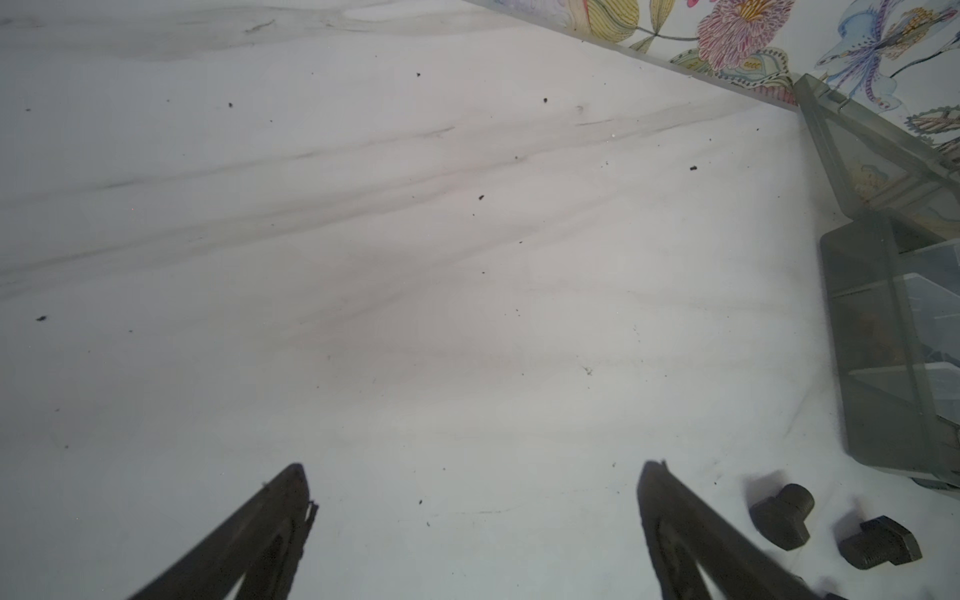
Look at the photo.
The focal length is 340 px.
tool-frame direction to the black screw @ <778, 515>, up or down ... down
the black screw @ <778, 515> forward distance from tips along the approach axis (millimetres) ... 61
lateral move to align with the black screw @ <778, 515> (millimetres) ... 183 to the right
